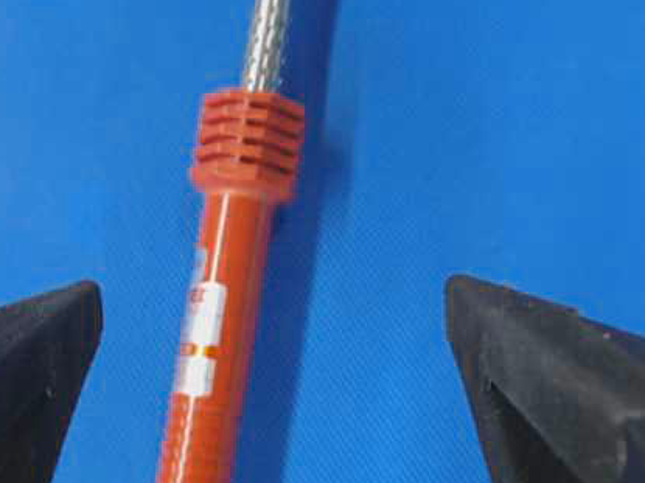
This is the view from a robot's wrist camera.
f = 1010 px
Seen from the camera, the soldering iron near 221,344 lies at a depth of 22.1 cm.
From the look of it, the spot at 168,328 is 24.4 cm from the camera.
The camera sees the spot at 577,106 at a depth of 25.1 cm.
Going straight from the spot at 261,393 to the soldering iron near 221,344 covers 2.3 cm.
From the lens, the spot at 324,322 is about 24.1 cm away.
From the lens, the spot at 496,208 is about 24.6 cm away.
From the look of it, the spot at 327,460 is 23.2 cm from the camera.
From the look of it, the spot at 243,429 is 23.6 cm from the camera.
